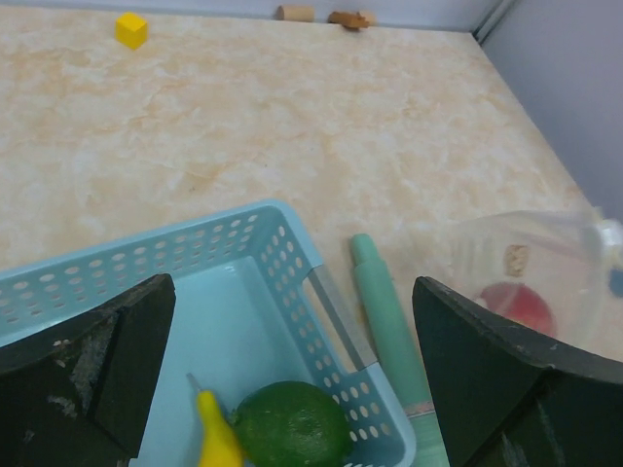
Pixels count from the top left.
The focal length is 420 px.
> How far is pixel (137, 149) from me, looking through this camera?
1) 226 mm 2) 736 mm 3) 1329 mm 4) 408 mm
4
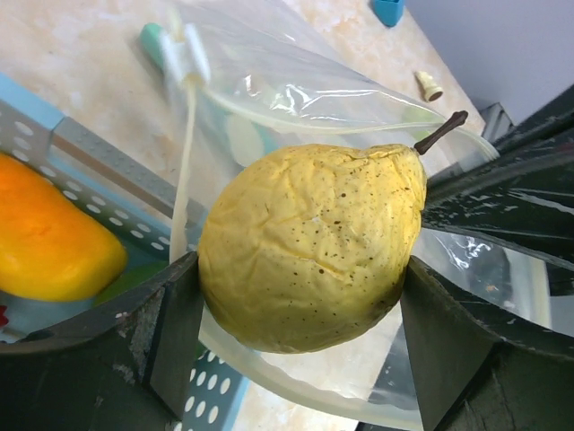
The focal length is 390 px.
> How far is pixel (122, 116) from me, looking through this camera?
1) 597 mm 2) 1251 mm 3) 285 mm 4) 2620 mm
3
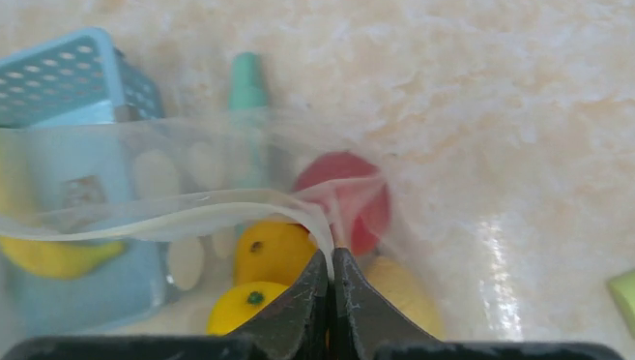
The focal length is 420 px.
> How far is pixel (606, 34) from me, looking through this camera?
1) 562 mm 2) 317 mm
2
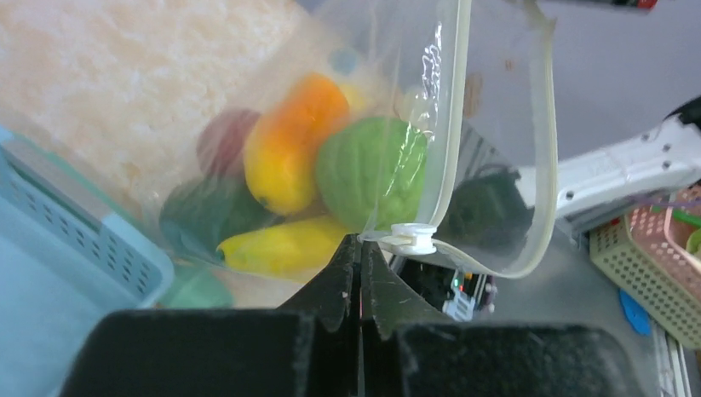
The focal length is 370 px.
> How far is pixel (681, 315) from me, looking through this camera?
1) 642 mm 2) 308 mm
1
